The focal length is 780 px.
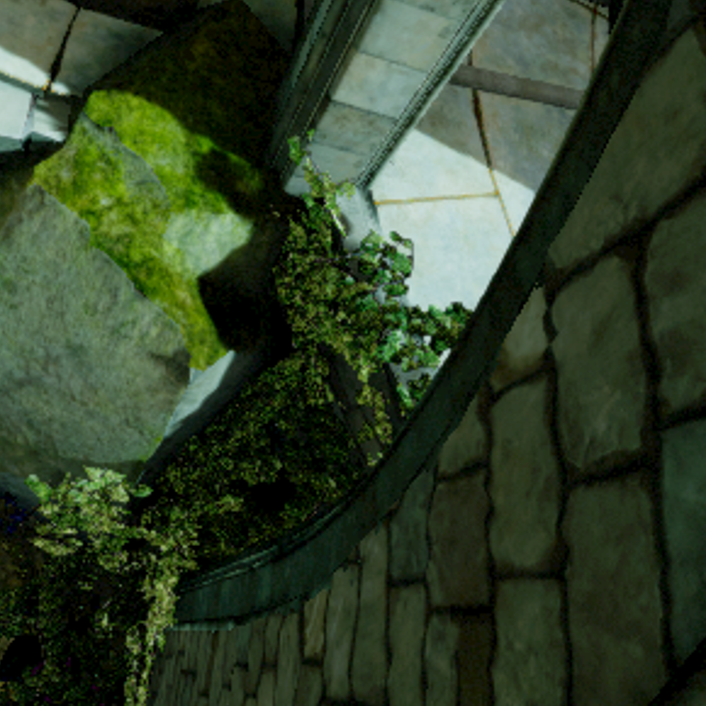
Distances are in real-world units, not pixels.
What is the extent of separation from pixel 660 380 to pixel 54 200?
5.07 m

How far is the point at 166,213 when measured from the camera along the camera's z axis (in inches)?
221

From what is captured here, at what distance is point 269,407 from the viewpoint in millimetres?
6858

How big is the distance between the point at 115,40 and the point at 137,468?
10.9ft

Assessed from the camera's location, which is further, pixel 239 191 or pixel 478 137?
pixel 478 137

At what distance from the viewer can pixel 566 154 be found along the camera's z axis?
1785mm

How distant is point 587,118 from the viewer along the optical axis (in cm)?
171

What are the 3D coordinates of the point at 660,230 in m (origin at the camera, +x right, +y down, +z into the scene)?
(0.55, -0.22, 1.30)

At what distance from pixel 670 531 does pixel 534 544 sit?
0.42 m

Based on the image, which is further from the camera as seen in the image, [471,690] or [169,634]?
[169,634]

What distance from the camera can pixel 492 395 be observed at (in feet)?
6.16

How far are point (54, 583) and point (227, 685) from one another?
4272 millimetres

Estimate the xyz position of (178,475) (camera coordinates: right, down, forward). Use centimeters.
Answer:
(-139, 98, 703)

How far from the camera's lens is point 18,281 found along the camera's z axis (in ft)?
19.5

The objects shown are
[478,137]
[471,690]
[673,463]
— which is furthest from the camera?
[478,137]

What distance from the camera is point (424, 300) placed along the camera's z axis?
6145mm

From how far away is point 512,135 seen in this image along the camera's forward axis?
6.95m

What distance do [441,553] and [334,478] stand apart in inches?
196

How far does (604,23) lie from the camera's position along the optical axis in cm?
786

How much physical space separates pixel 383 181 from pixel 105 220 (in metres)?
2.12

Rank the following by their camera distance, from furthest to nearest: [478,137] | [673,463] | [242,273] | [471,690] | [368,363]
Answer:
[478,137] → [242,273] → [368,363] → [471,690] → [673,463]

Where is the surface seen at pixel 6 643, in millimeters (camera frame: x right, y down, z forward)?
(-2949, 2481, 7794)
